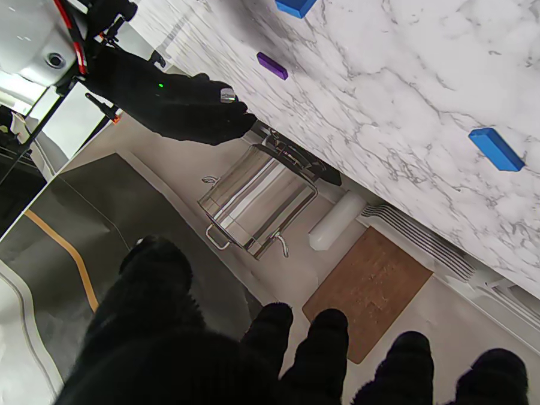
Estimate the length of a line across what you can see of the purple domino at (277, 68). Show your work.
Real span ≈ 4.8 cm
Edge pixels: (257, 55), (288, 76)
Span in pixels = √((288 − 257)² + (76 − 55)²) = 37 px
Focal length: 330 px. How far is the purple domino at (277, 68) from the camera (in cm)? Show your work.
Distance from the camera = focal length × real span / span in pixels = 330 × 4.8 / 37 = 42.8 cm
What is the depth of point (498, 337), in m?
0.592
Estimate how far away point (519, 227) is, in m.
0.357
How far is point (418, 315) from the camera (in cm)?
64.1
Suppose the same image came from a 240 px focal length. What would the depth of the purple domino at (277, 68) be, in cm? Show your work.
Distance from the camera = focal length × real span / span in pixels = 240 × 4.8 / 37 = 31.1 cm
